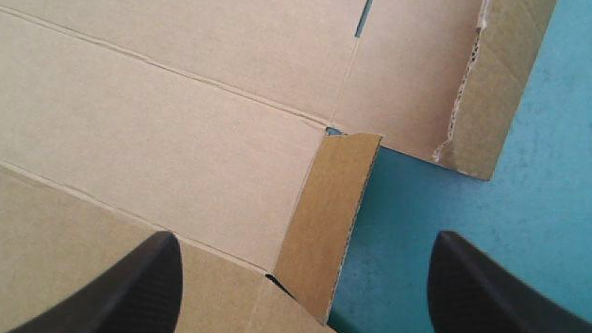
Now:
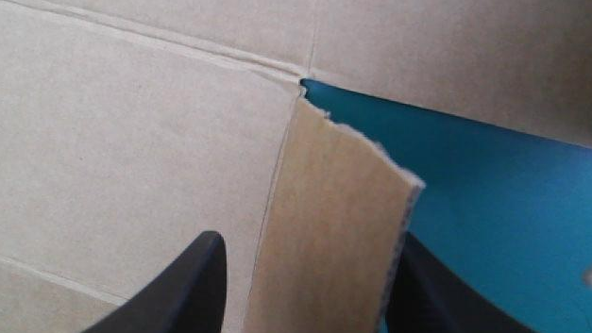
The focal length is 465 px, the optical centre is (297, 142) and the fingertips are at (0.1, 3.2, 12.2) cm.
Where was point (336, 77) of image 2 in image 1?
[345, 128]
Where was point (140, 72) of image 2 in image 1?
[240, 115]
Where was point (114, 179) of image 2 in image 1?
[213, 171]
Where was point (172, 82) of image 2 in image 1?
[257, 122]
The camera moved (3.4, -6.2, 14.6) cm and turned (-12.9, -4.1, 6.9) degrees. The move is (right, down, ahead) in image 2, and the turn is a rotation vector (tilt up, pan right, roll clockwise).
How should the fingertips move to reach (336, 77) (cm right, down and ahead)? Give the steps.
Same point in image 1: (345, 128)
Lens distortion: small
Without the rotation = (345, 128) rotated by (12.9, 4.1, -6.9) degrees = (373, 12)
Shift in y = 12 − 77 = -65 px
Pixels from centre = 12 − 142 = -130 px
Depth = (focal length × move down − pixels from centre × move ahead) ÷ shift = (465 × (-6.2) − (-130) × 14.6) ÷ (-65) = (-2883 − (-1898)) ÷ (-65) = -985 ÷ (-65) = 15.2 cm
Right of the camera = (x − centre x) × depth ÷ focal length = (336 − 297) × 15.2 ÷ 465 = 1.3 cm
Down from the camera = (y − centre y) × depth ÷ focal length = (77 − 142) × 15.2 ÷ 465 = -2.1 cm
Offset = (right, down, depth) − fingertips = (1.3, -2.1, 15.2) − (0.1, 3.2, 12.2) = (1.2, -5.3, 3.0) cm
If I closed now, would that point be between the fingertips? no
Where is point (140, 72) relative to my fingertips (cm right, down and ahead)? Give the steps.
Same point in image 1: (240, 115)
Lens distortion: small
Without the rotation = (240, 115) rotated by (12.9, 4.1, -6.9) degrees = (263, 13)
Shift in x = 263 − 140 = 123 px
Pixels from centre = 263 − 297 = -34 px
Depth = (focal length × move right − pixels from centre × move ahead) ÷ shift = (465 × 3.4 − (-34) × 14.6) ÷ 123 = (1581 − (-496.4)) ÷ 123 = 2077.4 ÷ 123 = 16.9 cm
Right of the camera = (x − centre x) × depth ÷ focal length = (140 − 297) × 16.9 ÷ 465 = -5.7 cm
Down from the camera = (y − centre y) × depth ÷ focal length = (72 − 142) × 16.9 ÷ 465 = -2.5 cm
Offset = (right, down, depth) − fingertips = (-5.7, -2.5, 16.9) − (0.1, 3.2, 12.2) = (-5.8, -5.7, 4.7) cm
If I closed now, would that point be between the fingertips? no
